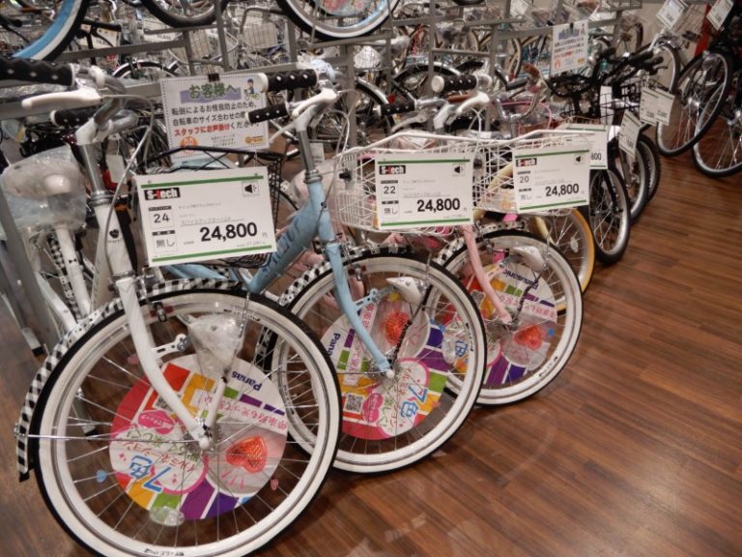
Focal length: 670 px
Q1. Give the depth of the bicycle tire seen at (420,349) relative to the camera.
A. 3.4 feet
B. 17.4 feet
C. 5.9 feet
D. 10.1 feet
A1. C

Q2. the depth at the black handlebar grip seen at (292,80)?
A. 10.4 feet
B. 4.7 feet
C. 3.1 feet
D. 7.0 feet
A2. B

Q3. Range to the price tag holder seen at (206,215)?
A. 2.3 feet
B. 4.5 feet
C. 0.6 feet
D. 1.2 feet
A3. B

